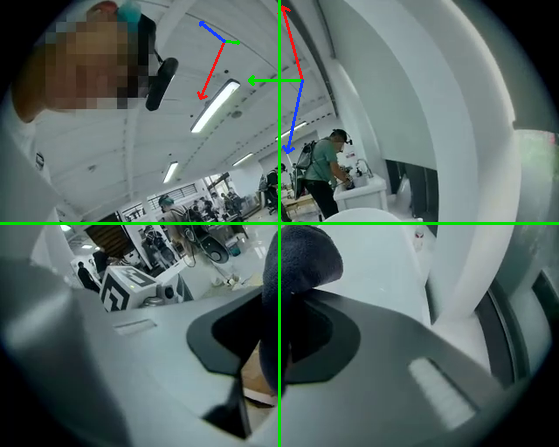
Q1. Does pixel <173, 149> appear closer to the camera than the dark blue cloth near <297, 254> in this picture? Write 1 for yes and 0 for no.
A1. 0

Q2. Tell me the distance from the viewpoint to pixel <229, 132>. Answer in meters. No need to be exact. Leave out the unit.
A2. 2.7

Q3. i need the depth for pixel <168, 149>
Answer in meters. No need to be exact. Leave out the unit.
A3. 2.1

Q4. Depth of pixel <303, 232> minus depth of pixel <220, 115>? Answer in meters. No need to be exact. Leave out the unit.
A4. -1.9

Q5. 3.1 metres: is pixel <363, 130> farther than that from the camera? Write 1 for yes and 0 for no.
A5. 0

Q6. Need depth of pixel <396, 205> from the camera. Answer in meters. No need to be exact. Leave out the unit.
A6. 1.2

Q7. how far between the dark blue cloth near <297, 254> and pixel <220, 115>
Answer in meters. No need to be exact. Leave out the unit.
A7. 3.0

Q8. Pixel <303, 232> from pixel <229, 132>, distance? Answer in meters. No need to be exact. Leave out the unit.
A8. 3.6

